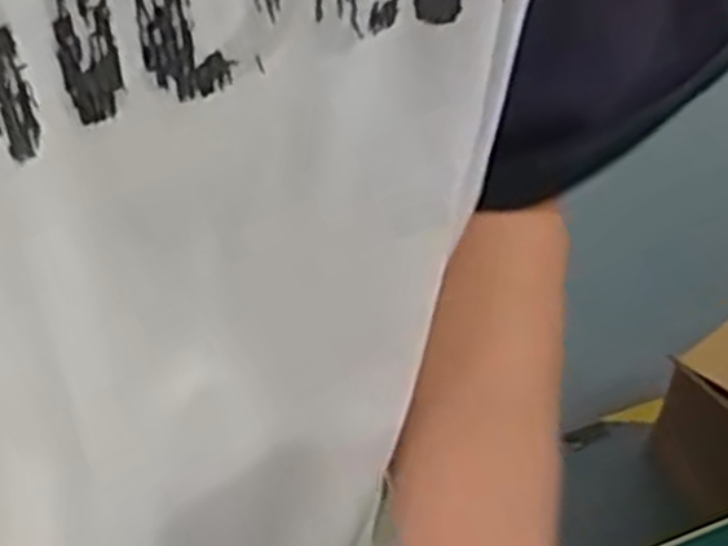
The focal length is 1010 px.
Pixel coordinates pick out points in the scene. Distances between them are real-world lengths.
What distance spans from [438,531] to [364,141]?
5.69 inches

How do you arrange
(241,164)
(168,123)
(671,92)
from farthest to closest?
(671,92), (241,164), (168,123)

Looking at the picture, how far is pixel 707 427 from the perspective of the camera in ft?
3.65

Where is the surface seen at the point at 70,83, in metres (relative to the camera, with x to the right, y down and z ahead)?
(-0.059, -0.038, 0.208)

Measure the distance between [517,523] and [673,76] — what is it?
179mm

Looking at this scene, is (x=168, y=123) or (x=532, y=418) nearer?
(x=168, y=123)

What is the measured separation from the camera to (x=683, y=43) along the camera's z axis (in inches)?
15.31

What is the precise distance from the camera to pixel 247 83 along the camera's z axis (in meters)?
0.23

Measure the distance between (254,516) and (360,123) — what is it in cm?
15.4

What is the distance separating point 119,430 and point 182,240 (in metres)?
0.06

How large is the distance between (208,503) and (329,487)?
1.92 inches

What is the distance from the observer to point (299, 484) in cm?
35.3

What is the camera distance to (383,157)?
0.28 meters

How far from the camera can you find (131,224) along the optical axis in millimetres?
239

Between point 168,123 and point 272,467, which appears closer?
point 168,123

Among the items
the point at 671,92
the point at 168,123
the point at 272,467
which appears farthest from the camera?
the point at 671,92

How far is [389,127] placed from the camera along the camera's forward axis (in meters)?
0.27

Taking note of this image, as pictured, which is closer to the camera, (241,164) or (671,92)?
(241,164)

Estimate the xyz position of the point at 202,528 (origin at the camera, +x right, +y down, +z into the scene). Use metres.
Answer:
(-0.054, 0.086, 0.334)

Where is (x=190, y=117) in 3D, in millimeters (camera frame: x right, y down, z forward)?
(-39, -34, 231)

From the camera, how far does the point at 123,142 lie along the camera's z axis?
224mm

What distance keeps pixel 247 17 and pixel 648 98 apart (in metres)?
0.21

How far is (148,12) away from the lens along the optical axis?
8.23 inches
